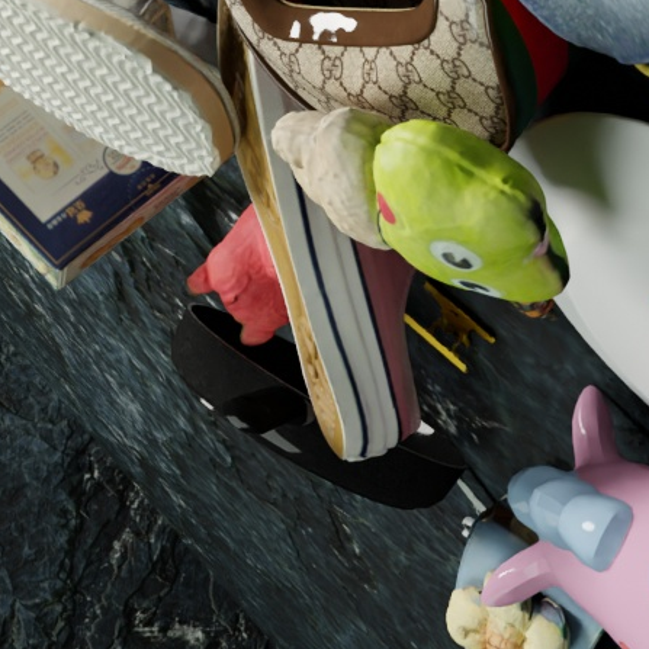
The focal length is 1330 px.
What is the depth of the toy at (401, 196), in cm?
47.2
